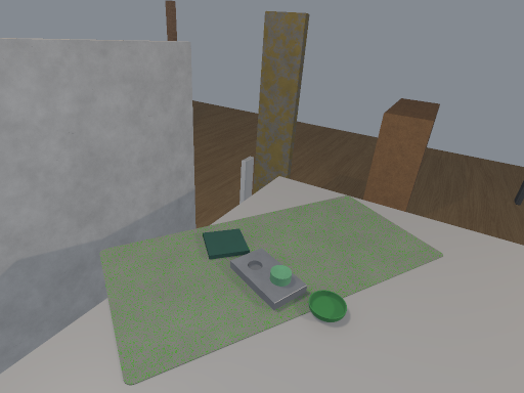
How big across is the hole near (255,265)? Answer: About 2.5 centimeters.
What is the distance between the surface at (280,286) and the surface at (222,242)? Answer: About 15.9 centimeters.
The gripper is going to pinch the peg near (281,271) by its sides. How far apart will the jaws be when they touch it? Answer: About 3.4 centimeters.
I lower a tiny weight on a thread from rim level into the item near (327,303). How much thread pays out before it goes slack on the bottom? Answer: About 0.9 centimeters.
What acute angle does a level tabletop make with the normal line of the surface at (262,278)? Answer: About 90 degrees.
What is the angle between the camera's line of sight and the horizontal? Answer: About 27 degrees.
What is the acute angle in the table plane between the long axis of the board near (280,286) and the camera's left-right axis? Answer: About 52 degrees.
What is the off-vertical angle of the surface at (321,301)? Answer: About 89 degrees.
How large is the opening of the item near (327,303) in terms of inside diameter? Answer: About 5.5 centimeters.
